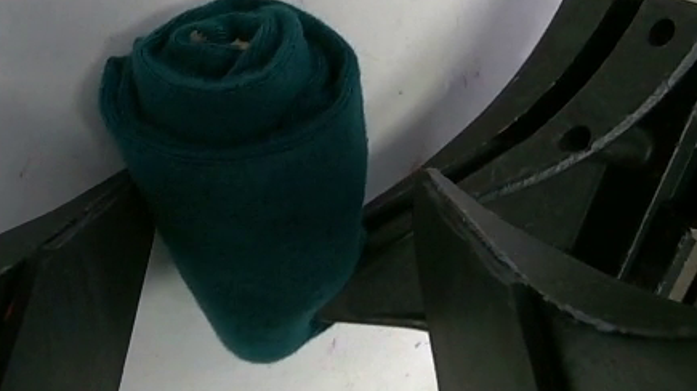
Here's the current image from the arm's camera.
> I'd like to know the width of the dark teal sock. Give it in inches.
1.9
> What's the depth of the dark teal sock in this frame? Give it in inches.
4.8
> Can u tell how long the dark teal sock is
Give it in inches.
3.1
